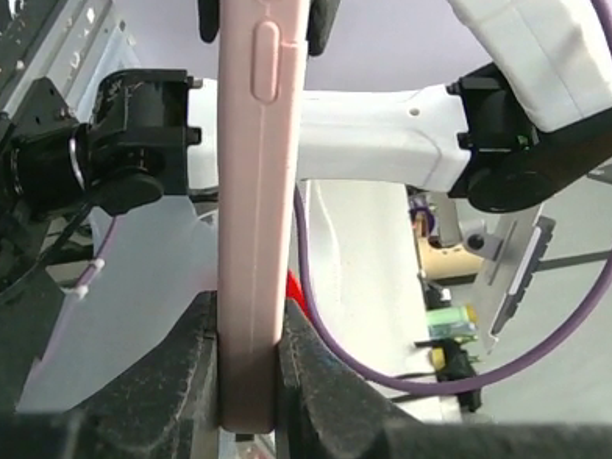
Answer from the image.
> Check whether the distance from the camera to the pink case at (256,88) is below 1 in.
no
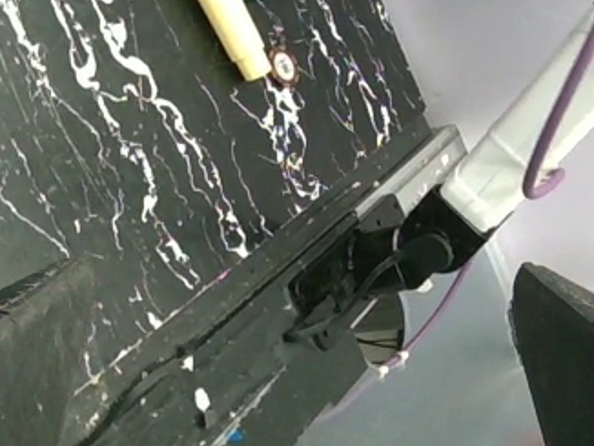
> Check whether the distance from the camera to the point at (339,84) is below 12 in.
no
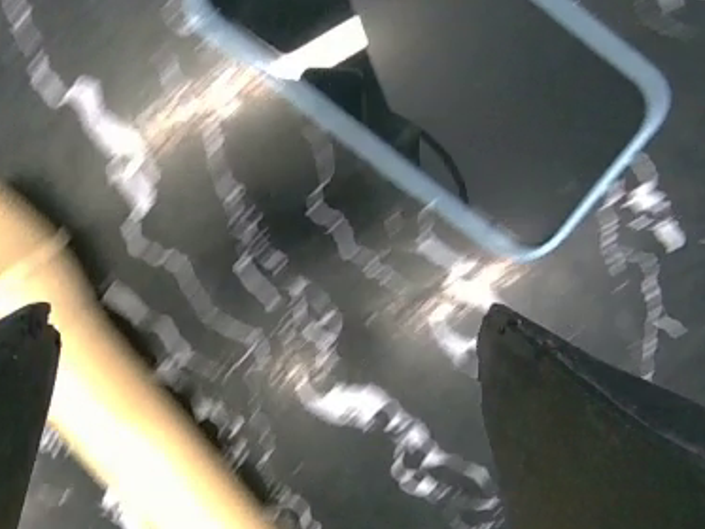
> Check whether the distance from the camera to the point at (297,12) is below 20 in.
yes
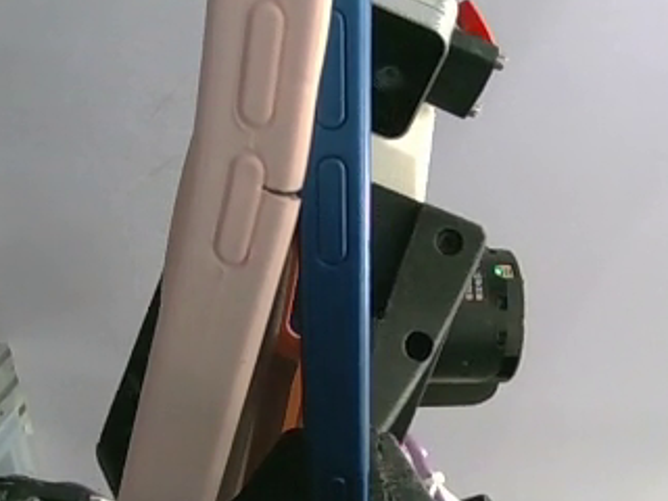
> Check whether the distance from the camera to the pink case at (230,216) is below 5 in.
yes
